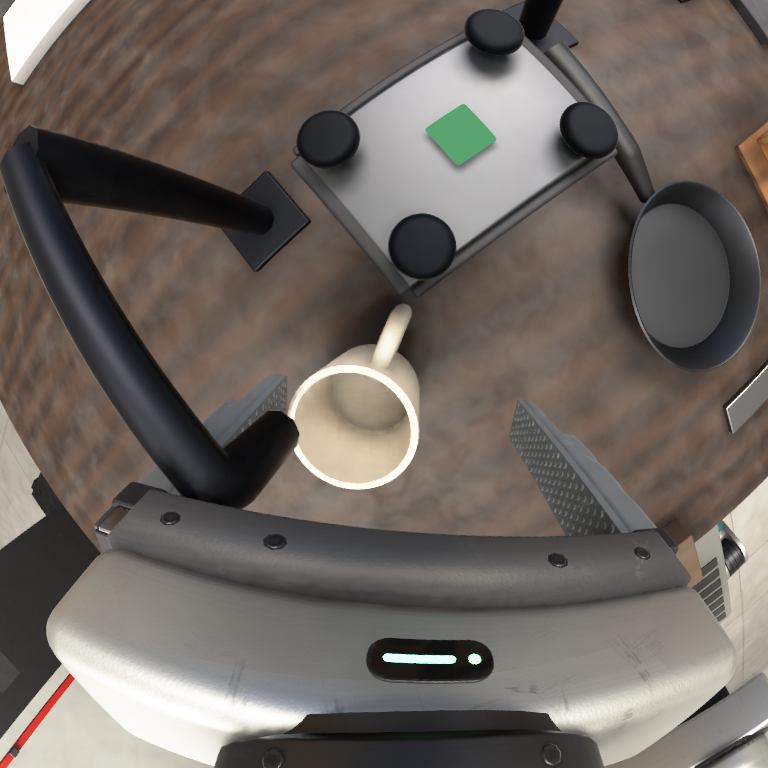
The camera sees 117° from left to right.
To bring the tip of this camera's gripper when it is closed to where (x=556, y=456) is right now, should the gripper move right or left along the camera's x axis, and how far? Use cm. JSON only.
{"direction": "right", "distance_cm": 6.3}

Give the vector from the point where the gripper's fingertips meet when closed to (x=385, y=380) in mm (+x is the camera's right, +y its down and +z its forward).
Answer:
(-9, -15, -8)

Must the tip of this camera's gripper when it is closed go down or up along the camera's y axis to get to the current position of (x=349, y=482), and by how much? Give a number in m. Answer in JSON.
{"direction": "down", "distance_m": 0.046}

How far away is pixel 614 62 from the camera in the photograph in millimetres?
193

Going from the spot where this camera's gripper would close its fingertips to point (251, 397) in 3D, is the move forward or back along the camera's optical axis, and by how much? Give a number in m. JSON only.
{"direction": "back", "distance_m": 0.042}

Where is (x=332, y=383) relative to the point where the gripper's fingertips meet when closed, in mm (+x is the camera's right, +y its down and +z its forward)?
(-50, -13, 82)

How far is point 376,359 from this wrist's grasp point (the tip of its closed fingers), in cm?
3.0

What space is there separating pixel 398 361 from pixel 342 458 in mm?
75

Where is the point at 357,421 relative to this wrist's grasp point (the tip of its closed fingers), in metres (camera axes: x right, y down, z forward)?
(-0.031, 0.016, 0.087)

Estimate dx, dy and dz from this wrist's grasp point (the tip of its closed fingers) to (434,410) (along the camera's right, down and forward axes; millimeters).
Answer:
(30, 8, 84)

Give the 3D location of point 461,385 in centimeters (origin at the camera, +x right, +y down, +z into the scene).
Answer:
(5.9, 0.1, 28.4)

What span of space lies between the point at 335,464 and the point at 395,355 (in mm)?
86

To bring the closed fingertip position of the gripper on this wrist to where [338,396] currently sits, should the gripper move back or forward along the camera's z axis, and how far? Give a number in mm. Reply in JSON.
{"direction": "forward", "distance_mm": 84}

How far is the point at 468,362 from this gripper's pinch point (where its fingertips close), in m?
0.094

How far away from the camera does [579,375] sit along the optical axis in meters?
0.270

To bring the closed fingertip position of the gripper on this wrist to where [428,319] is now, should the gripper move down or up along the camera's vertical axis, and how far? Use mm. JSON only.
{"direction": "up", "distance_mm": 61}

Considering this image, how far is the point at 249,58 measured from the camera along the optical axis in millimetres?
228

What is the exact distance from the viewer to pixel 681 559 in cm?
26.6

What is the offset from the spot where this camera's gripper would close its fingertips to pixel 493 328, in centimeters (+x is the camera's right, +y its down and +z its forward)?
(7.1, -5.4, 6.2)

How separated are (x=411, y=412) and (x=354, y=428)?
100 millimetres
